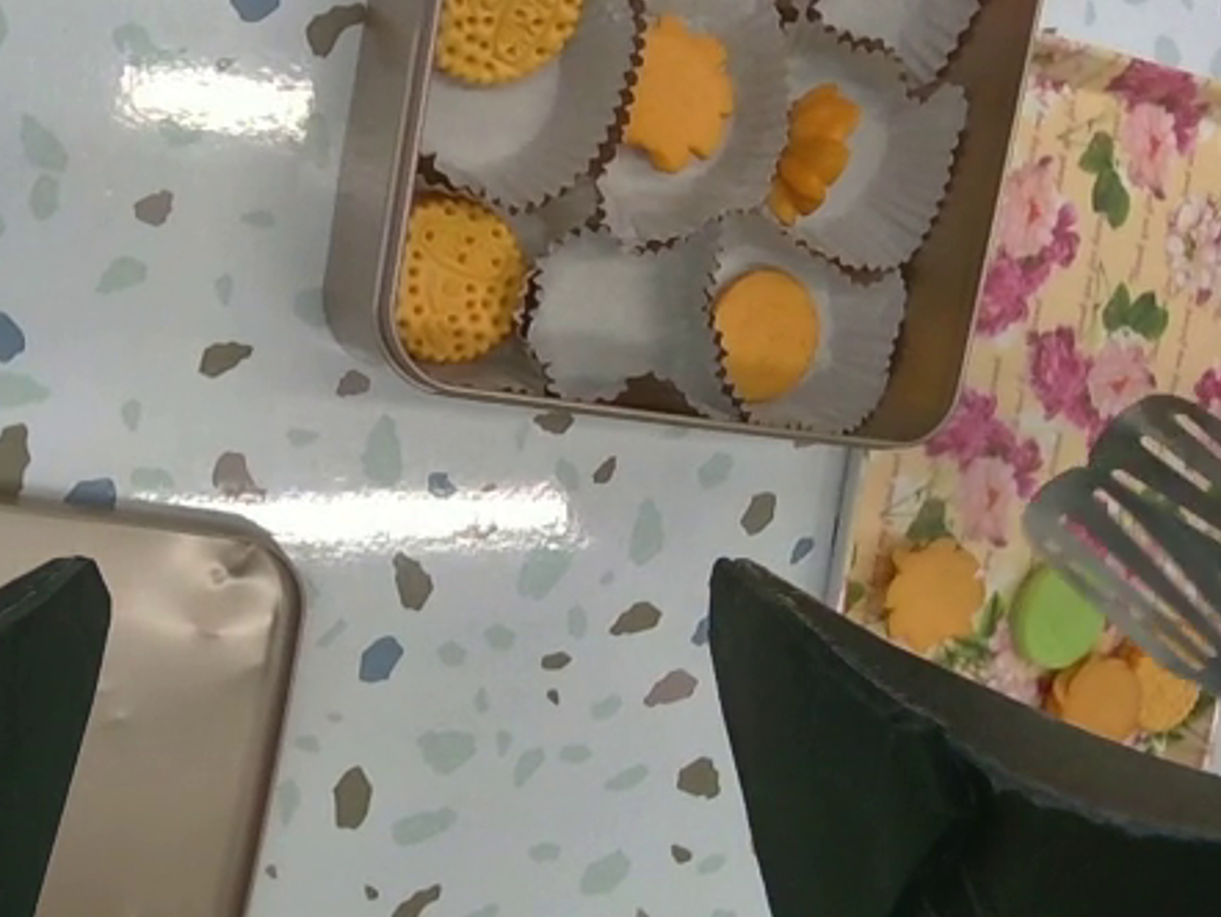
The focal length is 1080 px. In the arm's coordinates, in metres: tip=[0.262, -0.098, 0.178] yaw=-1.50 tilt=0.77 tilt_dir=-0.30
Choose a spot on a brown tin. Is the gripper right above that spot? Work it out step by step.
Brown tin: pixel (393, 92)
Spot straight below the gripper: (231, 415)
Gap right in the picture ≈ 0.036 m
Gap up in the picture ≈ 0.085 m
Picture right, in the arm's axes = (cos(yaw), sin(yaw)) = (cos(-1.50), sin(-1.50)) = (0.071, -0.997)
Picture up, in the arm's axes = (-sin(yaw), cos(yaw)) = (0.997, 0.071)
Move = gap right · picture right + gap up · picture up = 0.036 · (0.071, -0.997) + 0.085 · (0.997, 0.071) = (0.087, -0.030) m
Target = tip + move = (0.262, -0.098) + (0.087, -0.030) = (0.349, -0.128) m
Distance to move = √(0.087² + (-0.030)²) = 0.092 m
Lined up (within 0.02 m)? 0.092 ≥ 0.02, so no
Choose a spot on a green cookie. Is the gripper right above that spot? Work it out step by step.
Green cookie: pixel (1053, 614)
Spot straight below the gripper: (231, 415)
Gap right in the picture ≈ 0.310 m
Gap up in the picture ≈ -0.090 m
Picture right, in the arm's axes = (cos(yaw), sin(yaw)) = (cos(-1.50), sin(-1.50)) = (0.071, -0.997)
Picture up, in the arm's axes = (-sin(yaw), cos(yaw)) = (0.997, 0.071)
Move = gap right · picture right + gap up · picture up = 0.310 · (0.071, -0.997) + (-0.090) · (0.997, 0.071) = (-0.068, -0.315) m
Target = tip + move = (0.262, -0.098) + (-0.068, -0.315) = (0.194, -0.413) m
Distance to move = √((-0.068)² + (-0.315)²) = 0.322 m
Lined up (within 0.02 m)? 0.322 ≥ 0.02, so no
